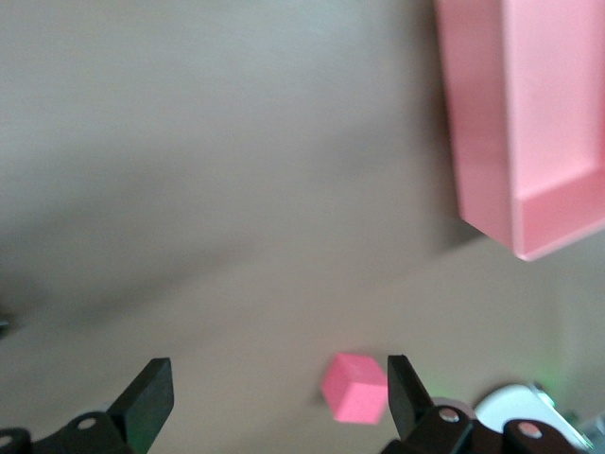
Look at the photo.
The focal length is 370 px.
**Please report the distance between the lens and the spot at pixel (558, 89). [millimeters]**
449 mm.

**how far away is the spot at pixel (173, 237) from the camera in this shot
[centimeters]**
38.0 cm.

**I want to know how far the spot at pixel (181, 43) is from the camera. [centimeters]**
32.4 cm.

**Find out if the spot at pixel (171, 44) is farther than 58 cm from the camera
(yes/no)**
No.

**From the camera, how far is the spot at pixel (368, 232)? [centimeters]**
44.3 cm.

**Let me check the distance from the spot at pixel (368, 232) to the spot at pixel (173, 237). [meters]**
0.222 m.

